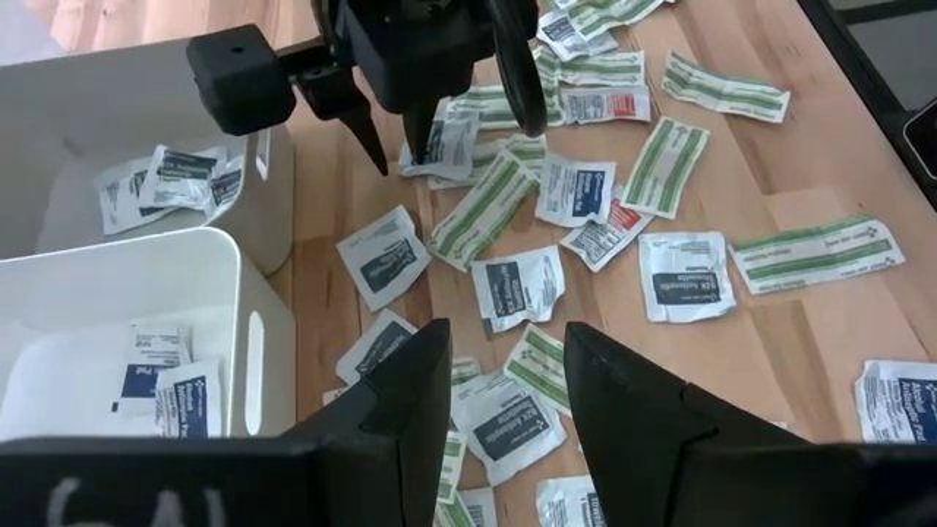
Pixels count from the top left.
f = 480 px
<question>If a tag for the gripper must sit beside it facing the green strip located at (830, 261), should it go on the gripper's right or left side?</question>
<answer>right</answer>
<question>If I add a logo on one half, which half makes it overlap the green strip located at (830, 261), right or left?</question>
<answer>right</answer>
